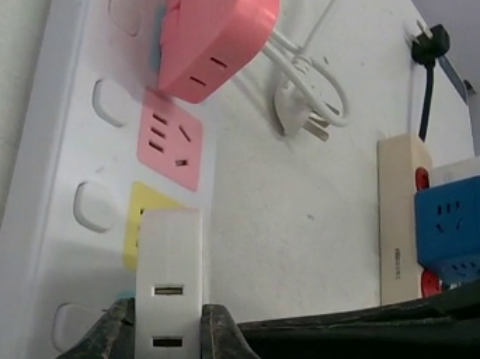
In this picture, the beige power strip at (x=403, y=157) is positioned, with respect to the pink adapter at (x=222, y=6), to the right.
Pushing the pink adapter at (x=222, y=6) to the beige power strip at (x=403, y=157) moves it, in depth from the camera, farther
